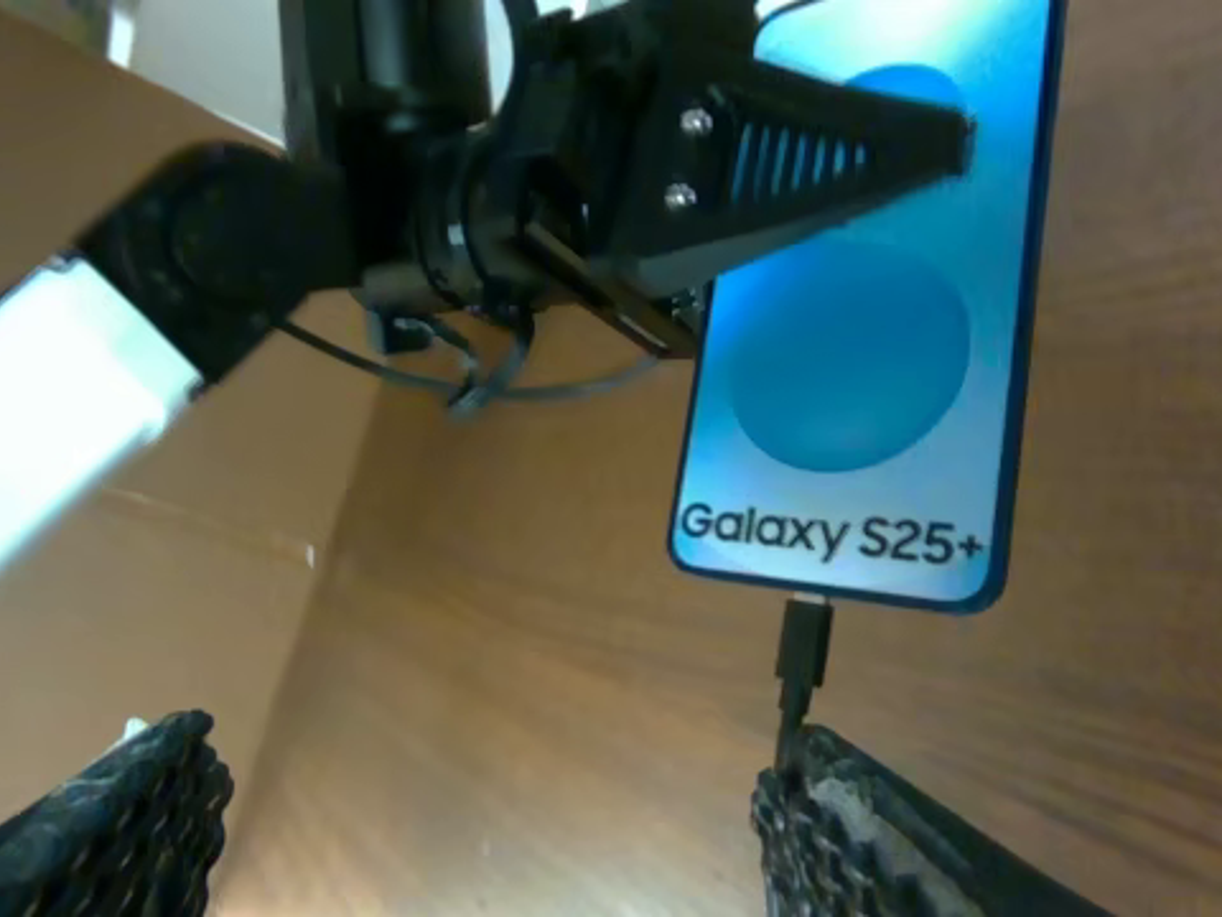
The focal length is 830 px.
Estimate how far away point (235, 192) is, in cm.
24.3
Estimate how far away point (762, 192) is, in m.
0.194
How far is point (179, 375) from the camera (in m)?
0.248
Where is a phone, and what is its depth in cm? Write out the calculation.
Pixel: (861, 368)
Edge pixels: (723, 276), (1032, 309)
Span in pixels = √((1032 - 723)² + (309 - 276)²) = 311 px
Actual span ≈ 7.1 cm
Distance = focal length × actual span / span in pixels = 830 × 7.1 / 311 = 18.9 cm
